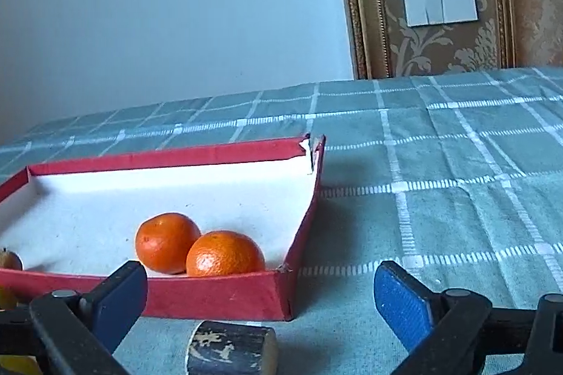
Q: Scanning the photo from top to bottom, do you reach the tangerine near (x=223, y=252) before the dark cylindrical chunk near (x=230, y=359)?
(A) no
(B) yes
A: B
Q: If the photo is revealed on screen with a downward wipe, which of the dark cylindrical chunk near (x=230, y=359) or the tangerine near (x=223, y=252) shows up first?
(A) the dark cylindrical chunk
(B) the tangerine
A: B
